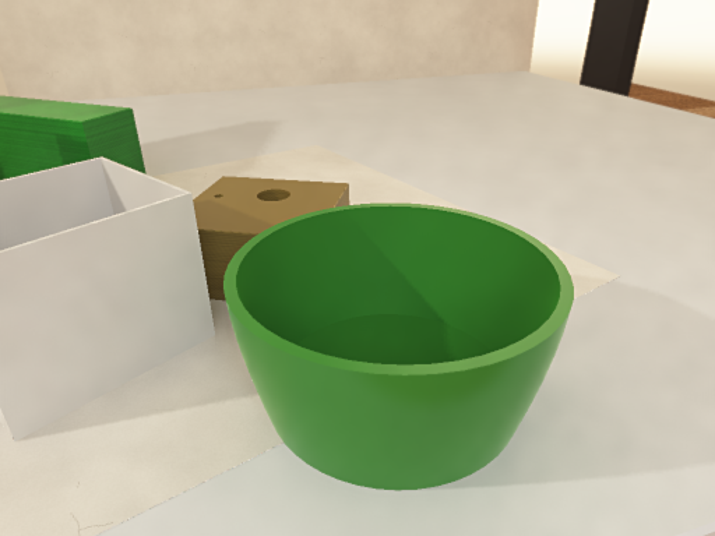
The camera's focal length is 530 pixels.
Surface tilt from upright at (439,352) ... 90°
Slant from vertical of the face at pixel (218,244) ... 0°
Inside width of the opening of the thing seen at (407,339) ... 12.5cm
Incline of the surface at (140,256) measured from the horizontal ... 90°
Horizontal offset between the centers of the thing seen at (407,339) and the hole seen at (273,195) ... 14.5cm
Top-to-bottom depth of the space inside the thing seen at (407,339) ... 5.8cm
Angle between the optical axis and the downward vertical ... 61°
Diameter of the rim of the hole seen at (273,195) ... 2.1cm
